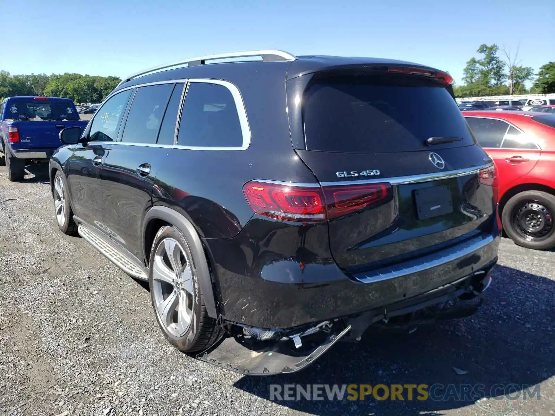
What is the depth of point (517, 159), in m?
5.359
